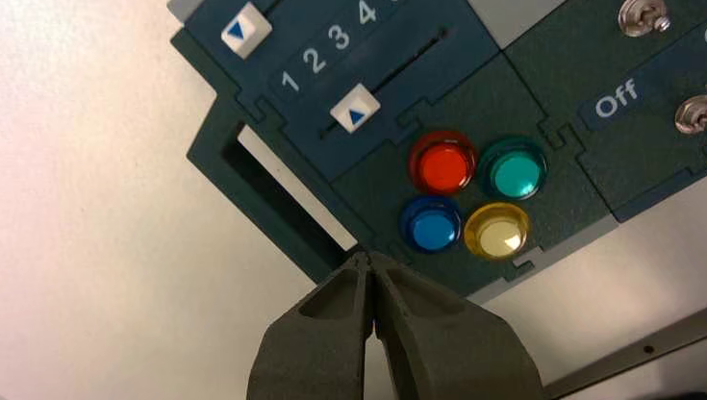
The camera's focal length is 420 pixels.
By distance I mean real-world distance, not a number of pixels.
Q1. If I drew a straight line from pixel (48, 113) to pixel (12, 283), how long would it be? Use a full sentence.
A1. Measured point to point, pixel (48, 113) and pixel (12, 283) are 176 millimetres apart.

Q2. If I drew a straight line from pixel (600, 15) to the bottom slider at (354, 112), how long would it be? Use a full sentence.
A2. Measured point to point, pixel (600, 15) and the bottom slider at (354, 112) are 108 millimetres apart.

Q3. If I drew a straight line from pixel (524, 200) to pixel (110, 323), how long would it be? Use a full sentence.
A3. Measured point to point, pixel (524, 200) and pixel (110, 323) are 370 millimetres apart.

